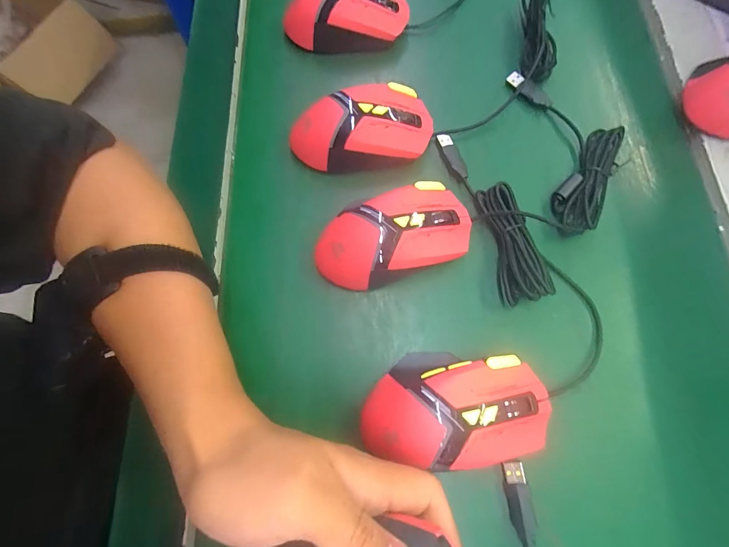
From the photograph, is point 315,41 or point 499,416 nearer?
point 499,416

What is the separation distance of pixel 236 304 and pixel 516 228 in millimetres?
234

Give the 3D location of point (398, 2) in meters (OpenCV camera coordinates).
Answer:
(0.034, -0.277, 0.355)

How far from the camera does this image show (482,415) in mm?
209

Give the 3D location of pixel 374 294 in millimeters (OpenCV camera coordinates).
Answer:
(8, 16, 276)

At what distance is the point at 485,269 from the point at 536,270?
37mm

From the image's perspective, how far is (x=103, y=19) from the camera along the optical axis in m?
1.70

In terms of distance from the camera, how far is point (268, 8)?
372 mm

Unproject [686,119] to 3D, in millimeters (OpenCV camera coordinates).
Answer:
(298, -143, 322)

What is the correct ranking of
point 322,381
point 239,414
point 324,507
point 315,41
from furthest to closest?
point 315,41 → point 322,381 → point 239,414 → point 324,507

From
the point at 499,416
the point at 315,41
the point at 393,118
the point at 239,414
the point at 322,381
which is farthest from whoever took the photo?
the point at 315,41

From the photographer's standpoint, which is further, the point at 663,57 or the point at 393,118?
the point at 663,57

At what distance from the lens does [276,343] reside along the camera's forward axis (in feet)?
0.91

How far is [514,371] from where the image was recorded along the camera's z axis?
9.03 inches

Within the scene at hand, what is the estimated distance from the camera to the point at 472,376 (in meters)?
0.22

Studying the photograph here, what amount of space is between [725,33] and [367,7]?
14.43 inches

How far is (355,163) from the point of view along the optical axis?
0.30m

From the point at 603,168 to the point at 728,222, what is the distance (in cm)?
11.0

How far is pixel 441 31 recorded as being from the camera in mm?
359

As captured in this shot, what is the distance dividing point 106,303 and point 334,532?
17.2cm

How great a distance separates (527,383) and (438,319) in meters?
0.07

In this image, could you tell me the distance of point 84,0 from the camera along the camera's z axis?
1647 mm

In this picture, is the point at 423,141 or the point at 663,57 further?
the point at 663,57
